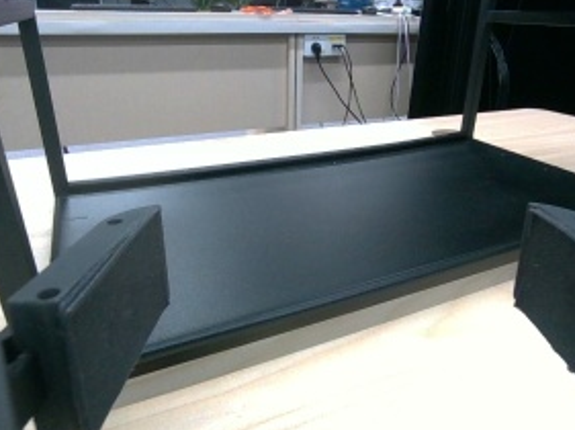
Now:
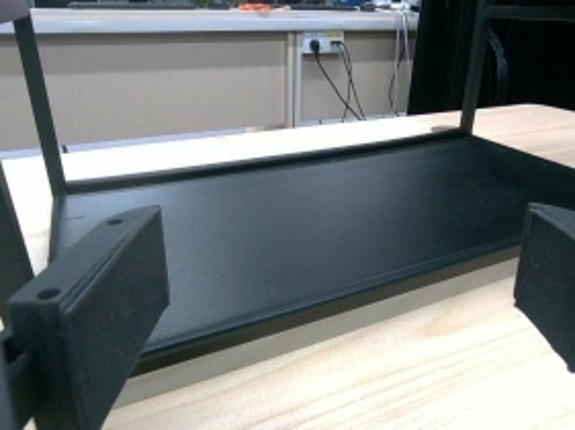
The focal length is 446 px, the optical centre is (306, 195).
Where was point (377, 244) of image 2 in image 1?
[378, 247]
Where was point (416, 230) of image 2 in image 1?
[417, 233]
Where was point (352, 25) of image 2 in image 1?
[354, 29]
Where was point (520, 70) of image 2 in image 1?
[521, 75]
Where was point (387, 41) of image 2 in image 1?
[388, 45]
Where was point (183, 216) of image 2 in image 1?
[183, 216]
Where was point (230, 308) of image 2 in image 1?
[231, 309]
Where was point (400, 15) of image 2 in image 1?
[401, 19]
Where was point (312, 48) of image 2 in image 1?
[313, 51]
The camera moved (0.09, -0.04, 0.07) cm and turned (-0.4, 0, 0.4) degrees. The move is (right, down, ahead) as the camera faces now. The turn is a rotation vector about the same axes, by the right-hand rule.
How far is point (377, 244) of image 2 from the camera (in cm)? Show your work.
Same point in image 1: (378, 247)
Lens distortion: small
Corrected for the turn = (378, 247) rotated by (0.4, 0, -0.4) degrees = (378, 243)
Shift in x = 378 - 377 = 1 px, too small to triangulate
Depth: about 23.6 cm
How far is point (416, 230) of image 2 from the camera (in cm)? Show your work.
Same point in image 1: (417, 233)
Lens distortion: small
Corrected for the turn = (417, 233) rotated by (0.4, 0, -0.4) degrees = (417, 229)
Shift in x = 417 - 416 = 1 px, too small to triangulate
Depth: about 25.2 cm
